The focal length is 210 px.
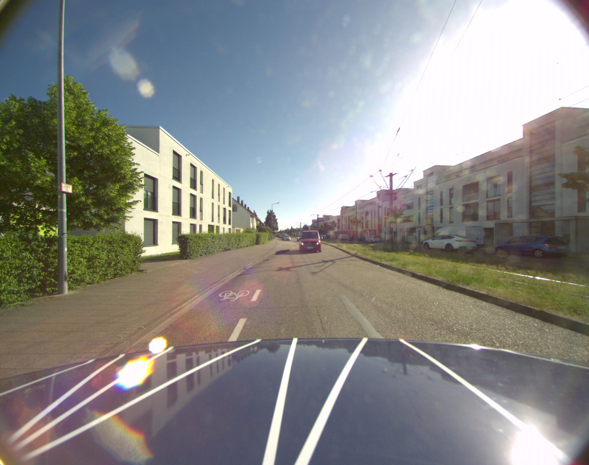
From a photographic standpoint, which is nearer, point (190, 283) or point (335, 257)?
point (190, 283)

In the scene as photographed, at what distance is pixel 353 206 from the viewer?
3025 inches

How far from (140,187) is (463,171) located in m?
40.9

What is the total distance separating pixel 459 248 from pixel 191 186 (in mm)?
24388

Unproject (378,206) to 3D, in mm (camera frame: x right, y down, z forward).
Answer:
(22190, -7564, 55390)

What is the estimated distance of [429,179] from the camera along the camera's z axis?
3701cm

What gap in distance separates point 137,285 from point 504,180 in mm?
34713

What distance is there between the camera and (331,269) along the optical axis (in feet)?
30.8

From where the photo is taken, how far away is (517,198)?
73.8 ft

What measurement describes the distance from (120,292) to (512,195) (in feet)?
112

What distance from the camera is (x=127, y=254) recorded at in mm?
7188

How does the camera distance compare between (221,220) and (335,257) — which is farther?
(221,220)

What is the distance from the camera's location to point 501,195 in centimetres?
2411

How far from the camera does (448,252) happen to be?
16306 mm

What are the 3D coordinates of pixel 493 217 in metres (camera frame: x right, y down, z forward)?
(24.20, -2.06, 25.23)

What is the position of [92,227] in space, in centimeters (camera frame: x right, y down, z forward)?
(-639, -23, 650)

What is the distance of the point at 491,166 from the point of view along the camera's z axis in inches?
998

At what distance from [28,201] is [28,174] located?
60.1 inches

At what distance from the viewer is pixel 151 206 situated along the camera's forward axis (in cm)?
1419

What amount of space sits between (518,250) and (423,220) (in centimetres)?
2361

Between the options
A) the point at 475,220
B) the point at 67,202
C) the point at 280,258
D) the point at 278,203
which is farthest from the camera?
the point at 278,203

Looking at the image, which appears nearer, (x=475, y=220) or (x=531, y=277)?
(x=531, y=277)

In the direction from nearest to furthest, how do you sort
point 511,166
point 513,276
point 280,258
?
point 513,276 → point 280,258 → point 511,166
